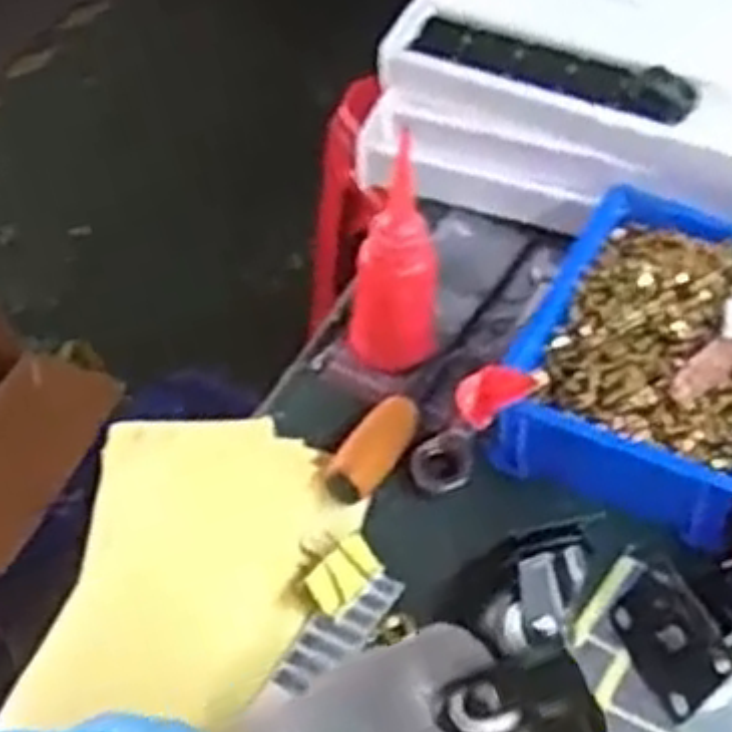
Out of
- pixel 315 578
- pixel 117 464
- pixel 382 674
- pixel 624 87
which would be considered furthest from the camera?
pixel 624 87

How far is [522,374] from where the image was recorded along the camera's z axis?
2.293 ft

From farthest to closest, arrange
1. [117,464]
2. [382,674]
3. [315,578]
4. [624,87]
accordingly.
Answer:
[624,87]
[117,464]
[315,578]
[382,674]

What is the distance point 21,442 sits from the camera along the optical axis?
1564mm

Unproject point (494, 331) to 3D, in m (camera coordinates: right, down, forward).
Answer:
(0.082, -0.022, 0.825)

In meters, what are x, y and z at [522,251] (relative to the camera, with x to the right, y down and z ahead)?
(0.104, -0.076, 0.860)

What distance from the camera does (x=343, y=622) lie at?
66.9 cm

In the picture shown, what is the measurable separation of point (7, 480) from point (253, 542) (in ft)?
3.176

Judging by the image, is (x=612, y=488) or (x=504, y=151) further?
(x=504, y=151)

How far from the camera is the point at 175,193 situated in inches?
79.26

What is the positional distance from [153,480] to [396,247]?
7.26 inches

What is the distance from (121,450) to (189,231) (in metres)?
1.301

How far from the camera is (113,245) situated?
6.666 feet

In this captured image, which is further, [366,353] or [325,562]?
[366,353]

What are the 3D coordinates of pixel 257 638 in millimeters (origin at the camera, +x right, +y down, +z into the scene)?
(-53, 135, 658)

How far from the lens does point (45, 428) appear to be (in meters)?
1.563

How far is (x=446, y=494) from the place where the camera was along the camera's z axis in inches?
28.36

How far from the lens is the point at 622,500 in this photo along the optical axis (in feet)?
2.289

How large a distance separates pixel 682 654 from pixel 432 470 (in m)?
0.176

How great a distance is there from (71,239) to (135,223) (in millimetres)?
102

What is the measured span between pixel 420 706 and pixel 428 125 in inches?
16.87

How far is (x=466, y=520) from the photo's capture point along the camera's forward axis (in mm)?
711

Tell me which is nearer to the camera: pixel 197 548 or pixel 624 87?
pixel 197 548
